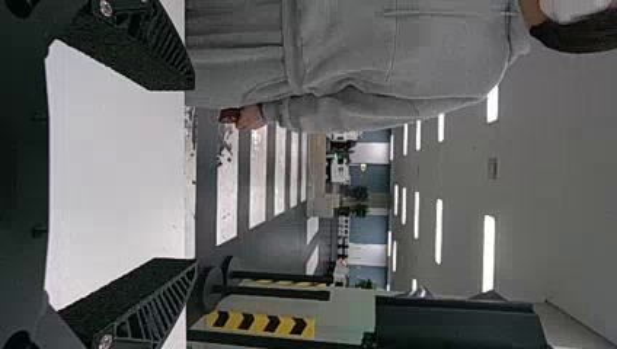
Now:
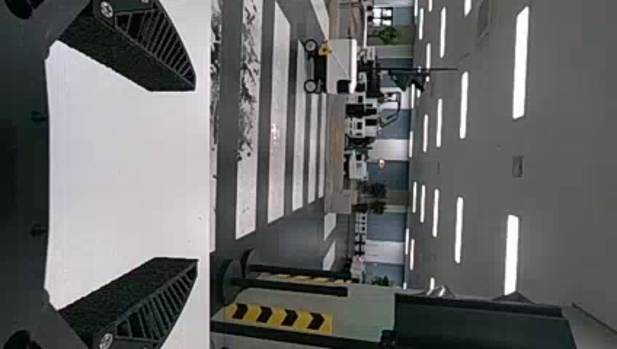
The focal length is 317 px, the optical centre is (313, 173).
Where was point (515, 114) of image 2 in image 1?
[489, 118]
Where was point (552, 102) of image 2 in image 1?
[522, 107]
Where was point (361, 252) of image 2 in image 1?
[344, 255]
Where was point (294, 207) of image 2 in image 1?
[276, 212]
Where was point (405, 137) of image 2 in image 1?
[386, 141]
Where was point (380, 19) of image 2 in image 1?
hidden
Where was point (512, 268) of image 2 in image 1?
[490, 267]
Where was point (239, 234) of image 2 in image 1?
[220, 240]
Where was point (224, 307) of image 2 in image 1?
[205, 315]
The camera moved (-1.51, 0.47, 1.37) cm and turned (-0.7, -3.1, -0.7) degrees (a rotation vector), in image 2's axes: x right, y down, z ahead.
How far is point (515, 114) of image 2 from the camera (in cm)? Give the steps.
Match in image 1: (489, 118)
Lens distortion: small
With the camera's turn undone = (489, 118) rotated by (0.7, 3.1, 0.7) degrees = (513, 114)
Parallax in x = 513 - 515 = -2 px, too small to triangulate
Depth ~ 372.1 cm
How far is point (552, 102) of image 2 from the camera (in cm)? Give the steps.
Match in image 1: (522, 107)
Lens distortion: small
With the camera's turn undone = (522, 107) rotated by (0.7, 3.1, 0.7) degrees = (549, 103)
Parallax in x = 549 - 552 = -3 px, too small to triangulate
Depth ~ 301.5 cm
